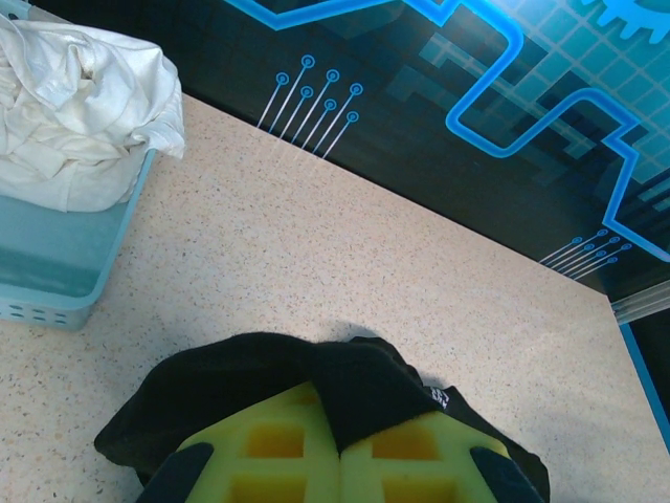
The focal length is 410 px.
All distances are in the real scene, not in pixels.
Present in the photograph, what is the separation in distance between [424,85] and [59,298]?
0.47m

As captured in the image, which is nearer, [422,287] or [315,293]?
[315,293]

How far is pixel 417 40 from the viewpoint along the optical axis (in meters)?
0.49

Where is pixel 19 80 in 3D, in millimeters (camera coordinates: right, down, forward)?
(-270, -146, 346)

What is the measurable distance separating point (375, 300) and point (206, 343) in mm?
231

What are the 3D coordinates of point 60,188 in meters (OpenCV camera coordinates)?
(-0.263, -0.060, 0.386)

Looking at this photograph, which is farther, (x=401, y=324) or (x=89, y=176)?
(x=401, y=324)

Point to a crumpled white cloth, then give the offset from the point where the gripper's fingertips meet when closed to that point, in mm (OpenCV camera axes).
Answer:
(73, 93), offset (-234, -174, 267)

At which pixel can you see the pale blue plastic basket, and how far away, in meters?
[62,272], 0.363 meters

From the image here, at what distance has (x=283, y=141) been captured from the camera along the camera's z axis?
1.997 ft

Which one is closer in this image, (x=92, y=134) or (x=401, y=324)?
(x=92, y=134)

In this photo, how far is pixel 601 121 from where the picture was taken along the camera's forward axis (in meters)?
0.56

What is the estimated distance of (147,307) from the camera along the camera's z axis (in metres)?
0.39

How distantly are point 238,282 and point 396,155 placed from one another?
32.6 centimetres

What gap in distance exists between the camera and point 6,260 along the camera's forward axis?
13.63 inches

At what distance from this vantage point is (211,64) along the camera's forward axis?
1.737 ft

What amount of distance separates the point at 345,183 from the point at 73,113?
0.37 meters

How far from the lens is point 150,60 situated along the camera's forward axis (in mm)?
407

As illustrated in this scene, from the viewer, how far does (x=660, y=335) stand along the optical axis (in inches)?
33.52
